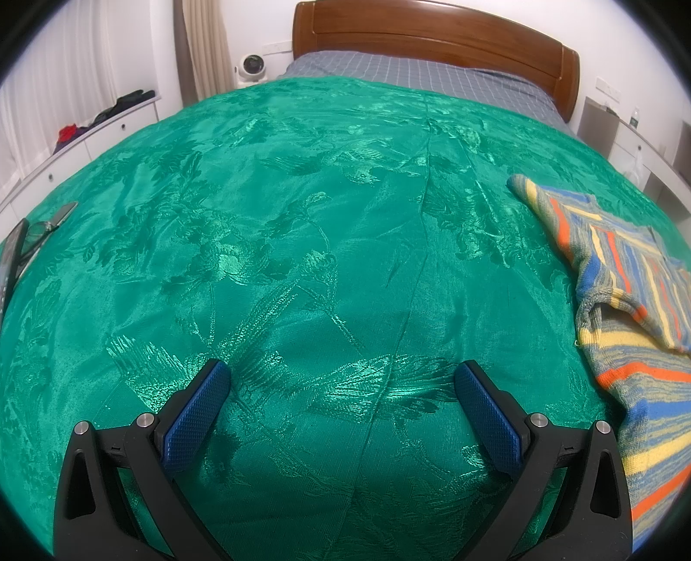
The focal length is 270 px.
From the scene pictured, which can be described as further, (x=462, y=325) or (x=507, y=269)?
(x=507, y=269)

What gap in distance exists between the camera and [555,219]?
152mm

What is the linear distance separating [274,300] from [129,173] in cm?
27.6

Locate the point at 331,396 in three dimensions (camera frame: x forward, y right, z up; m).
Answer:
(0.083, -0.004, -0.038)

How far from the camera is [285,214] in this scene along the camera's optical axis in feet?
0.49

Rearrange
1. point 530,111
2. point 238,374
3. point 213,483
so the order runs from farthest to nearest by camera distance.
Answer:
point 530,111, point 238,374, point 213,483

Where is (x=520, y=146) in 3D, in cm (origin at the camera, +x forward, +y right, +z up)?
(31.3, 27.1, 20.9)

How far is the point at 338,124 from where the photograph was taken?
28.3 centimetres

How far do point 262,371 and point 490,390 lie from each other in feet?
0.26

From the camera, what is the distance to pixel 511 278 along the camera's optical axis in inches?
4.67

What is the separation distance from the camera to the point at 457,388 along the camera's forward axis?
84 millimetres

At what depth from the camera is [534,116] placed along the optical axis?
0.77 meters

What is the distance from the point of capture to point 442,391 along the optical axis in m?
0.08

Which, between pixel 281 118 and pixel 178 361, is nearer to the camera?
pixel 178 361

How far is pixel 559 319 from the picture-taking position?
10.1cm

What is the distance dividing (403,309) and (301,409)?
5.4 cm

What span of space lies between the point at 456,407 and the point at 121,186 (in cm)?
33.1
